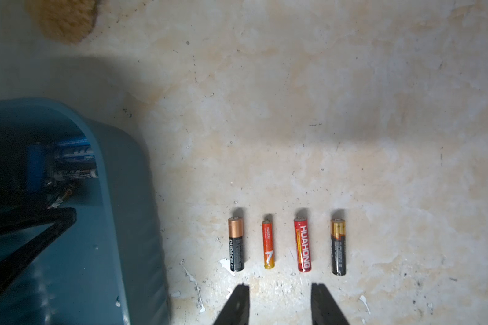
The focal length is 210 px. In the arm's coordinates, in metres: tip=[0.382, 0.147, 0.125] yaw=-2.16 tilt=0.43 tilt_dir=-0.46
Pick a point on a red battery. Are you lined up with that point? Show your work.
Red battery: at (300, 222)
Spot straight below the gripper: (281, 230)
Gap right in the image ~ 0.017 m
Gap up in the image ~ 0.010 m
Image right, in the arm's axes = (cos(yaw), sin(yaw)) = (cos(-2.16), sin(-2.16)) = (-0.556, -0.831)
Image up, in the arm's axes = (-sin(yaw), cos(yaw)) = (0.831, -0.556)
Move = gap right * image right + gap up * image up = 0.017 * (-0.556, -0.831) + 0.010 * (0.831, -0.556) = (-0.001, -0.020) m
Goal = tip + move = (0.382, 0.147) + (-0.001, -0.020) = (0.381, 0.127) m
Length of the move = sqrt((-0.001)**2 + (-0.020)**2) = 0.02002 m
Lined up (within 0.02 m)? 0.02002 >= 0.02, so no
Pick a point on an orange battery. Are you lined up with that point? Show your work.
Orange battery: at (268, 225)
Spot straight below the gripper: (281, 230)
Gap right in the image ~ -0.013 m
Gap up in the image ~ 0.006 m
Image right, in the arm's axes = (cos(yaw), sin(yaw)) = (cos(-2.16), sin(-2.16)) = (-0.556, -0.831)
Image up, in the arm's axes = (-sin(yaw), cos(yaw)) = (0.831, -0.556)
Move = gap right * image right + gap up * image up = -0.013 * (-0.556, -0.831) + 0.006 * (0.831, -0.556) = (0.012, 0.007) m
Goal = tip + move = (0.382, 0.147) + (0.012, 0.007) = (0.394, 0.154) m
Length of the move = sqrt(0.012**2 + 0.007**2) = 0.014 m
Lined up (within 0.02 m)? 0.014 < 0.02, so yes
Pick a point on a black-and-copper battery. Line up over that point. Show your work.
Black-and-copper battery: at (337, 223)
Spot straight below the gripper: (281, 230)
Gap right in the image ~ 0.052 m
Gap up in the image ~ 0.009 m
Image right, in the arm's axes = (cos(yaw), sin(yaw)) = (cos(-2.16), sin(-2.16)) = (-0.556, -0.831)
Image up, in the arm's axes = (-sin(yaw), cos(yaw)) = (0.831, -0.556)
Move = gap right * image right + gap up * image up = 0.052 * (-0.556, -0.831) + 0.009 * (0.831, -0.556) = (-0.021, -0.048) m
Goal = tip + move = (0.382, 0.147) + (-0.021, -0.048) = (0.361, 0.099) m
Length of the move = sqrt((-0.021)**2 + (-0.048)**2) = 0.052 m
Lined up before moving (within 0.02 m)? 0.052 >= 0.02, so no
